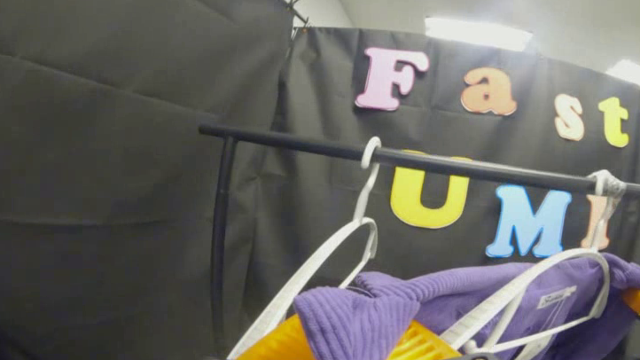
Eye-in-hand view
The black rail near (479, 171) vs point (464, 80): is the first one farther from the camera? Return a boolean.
false
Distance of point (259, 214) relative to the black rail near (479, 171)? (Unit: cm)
90.9 cm
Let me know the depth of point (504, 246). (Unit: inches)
35.3 in
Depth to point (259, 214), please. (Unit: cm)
106.0 cm
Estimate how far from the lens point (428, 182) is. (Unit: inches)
39.7 in
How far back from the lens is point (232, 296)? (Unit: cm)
98.4 cm
